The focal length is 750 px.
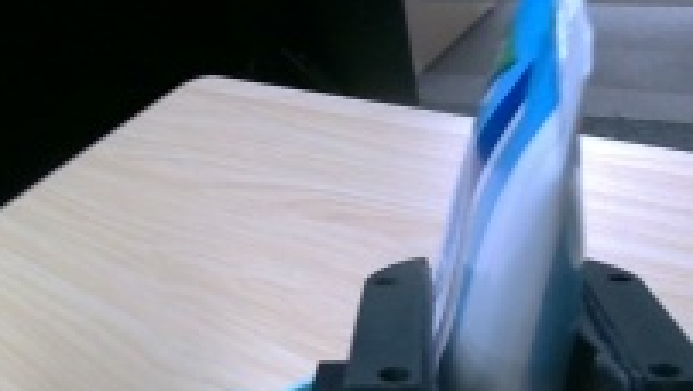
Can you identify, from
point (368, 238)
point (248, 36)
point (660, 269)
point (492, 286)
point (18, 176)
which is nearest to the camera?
point (492, 286)

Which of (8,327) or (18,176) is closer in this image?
(8,327)

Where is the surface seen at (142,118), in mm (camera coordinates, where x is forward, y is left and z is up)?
(622, 159, 59)

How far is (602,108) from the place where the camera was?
167.3 cm

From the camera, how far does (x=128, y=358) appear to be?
38.6 cm

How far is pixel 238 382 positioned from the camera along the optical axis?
1.137 feet

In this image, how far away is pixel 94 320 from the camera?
0.423 meters

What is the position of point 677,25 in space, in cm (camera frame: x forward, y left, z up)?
(157.8, -71.3, 36.6)

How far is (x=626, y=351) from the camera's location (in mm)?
76

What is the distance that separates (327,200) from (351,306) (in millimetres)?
99

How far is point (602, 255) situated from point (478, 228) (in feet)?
0.916

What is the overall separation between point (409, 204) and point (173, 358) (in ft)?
0.493

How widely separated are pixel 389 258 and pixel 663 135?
1292mm

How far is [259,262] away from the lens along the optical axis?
419 mm

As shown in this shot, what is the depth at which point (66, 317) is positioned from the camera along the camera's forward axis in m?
0.433

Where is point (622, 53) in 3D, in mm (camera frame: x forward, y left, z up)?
(1737, -652, 336)

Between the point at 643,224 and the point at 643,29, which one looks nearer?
the point at 643,224

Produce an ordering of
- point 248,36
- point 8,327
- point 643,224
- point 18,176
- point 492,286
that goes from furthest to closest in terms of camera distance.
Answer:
point 248,36 → point 18,176 → point 8,327 → point 643,224 → point 492,286

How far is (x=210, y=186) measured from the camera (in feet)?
1.653

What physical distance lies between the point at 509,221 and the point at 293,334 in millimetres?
292

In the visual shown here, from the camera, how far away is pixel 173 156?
55.5 cm

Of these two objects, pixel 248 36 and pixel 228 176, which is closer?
pixel 228 176

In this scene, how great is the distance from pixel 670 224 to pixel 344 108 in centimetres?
25.9
